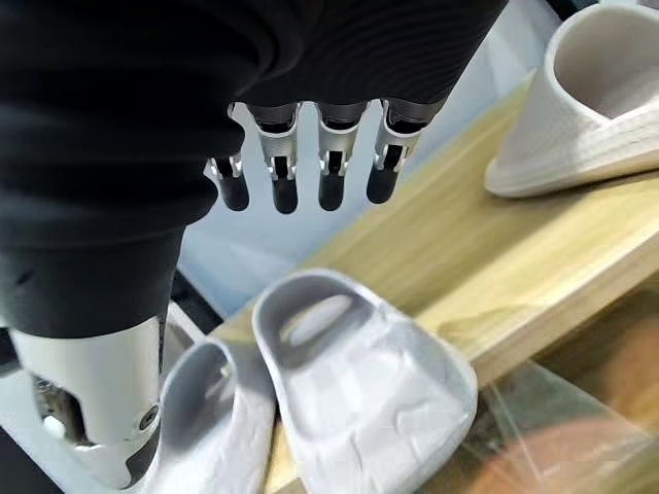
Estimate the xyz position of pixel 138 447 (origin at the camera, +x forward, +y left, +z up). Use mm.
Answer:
(96, 52, -55)

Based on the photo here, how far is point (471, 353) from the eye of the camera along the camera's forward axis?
15.4 cm

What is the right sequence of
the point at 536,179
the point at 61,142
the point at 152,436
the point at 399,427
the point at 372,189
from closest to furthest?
the point at 61,142 < the point at 152,436 < the point at 399,427 < the point at 372,189 < the point at 536,179

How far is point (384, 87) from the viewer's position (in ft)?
0.26

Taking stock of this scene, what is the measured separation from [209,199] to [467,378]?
0.12 m

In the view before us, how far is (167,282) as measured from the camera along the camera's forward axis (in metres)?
0.08

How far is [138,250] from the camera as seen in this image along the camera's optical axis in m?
0.06

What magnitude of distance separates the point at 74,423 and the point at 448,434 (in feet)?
0.39

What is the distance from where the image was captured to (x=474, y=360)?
0.15 m

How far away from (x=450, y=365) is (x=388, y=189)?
86 mm

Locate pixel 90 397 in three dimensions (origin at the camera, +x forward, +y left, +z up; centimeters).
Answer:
(7.8, 5.4, -3.2)

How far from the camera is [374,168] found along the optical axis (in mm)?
158

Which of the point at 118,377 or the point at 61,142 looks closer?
the point at 61,142

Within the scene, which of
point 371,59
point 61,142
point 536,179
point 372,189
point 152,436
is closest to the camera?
point 61,142

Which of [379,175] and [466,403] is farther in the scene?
[379,175]

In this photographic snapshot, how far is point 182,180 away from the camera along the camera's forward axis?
0.198ft

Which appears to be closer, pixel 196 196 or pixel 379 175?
pixel 196 196

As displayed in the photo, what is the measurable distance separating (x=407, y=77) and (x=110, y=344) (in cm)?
9.2

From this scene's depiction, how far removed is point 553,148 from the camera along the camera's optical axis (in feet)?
0.65

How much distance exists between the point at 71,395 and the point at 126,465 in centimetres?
3.6

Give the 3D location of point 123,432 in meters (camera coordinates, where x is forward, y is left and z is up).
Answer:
(0.088, 0.052, -0.046)

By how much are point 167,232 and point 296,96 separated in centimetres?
4.6

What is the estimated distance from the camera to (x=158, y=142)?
51mm
